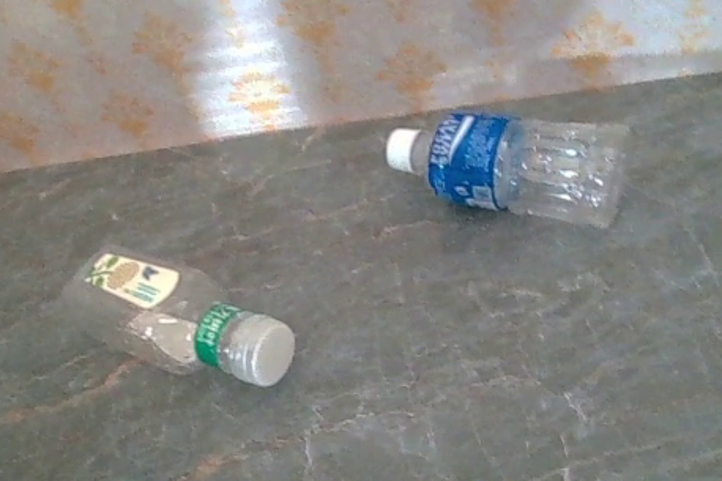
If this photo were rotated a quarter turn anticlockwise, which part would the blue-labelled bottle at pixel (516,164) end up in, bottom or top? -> Top
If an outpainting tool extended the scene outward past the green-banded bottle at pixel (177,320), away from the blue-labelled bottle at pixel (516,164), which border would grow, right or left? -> Left
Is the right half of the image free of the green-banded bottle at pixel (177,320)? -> Yes
